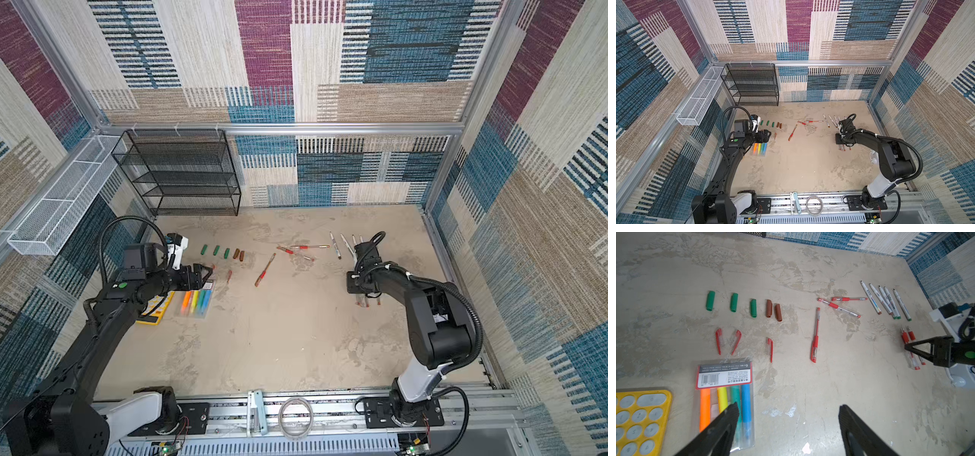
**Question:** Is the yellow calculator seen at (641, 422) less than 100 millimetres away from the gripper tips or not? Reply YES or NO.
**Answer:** NO

